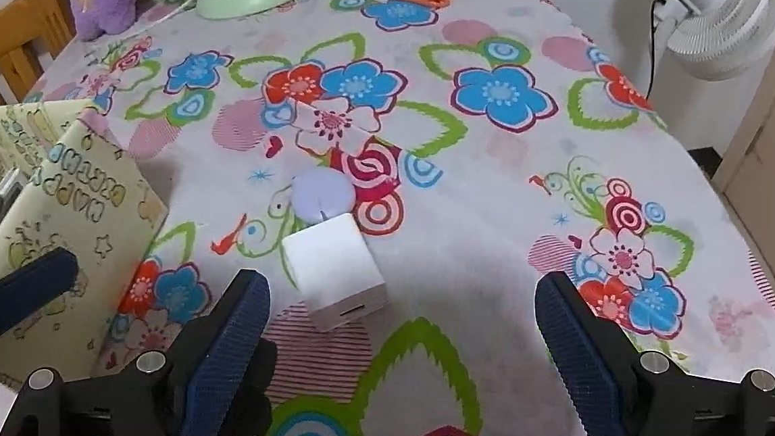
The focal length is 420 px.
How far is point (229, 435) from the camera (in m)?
0.08
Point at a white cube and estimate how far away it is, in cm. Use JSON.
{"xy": [336, 271], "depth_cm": 18.6}
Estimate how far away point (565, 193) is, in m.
0.24
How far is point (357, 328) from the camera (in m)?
0.19
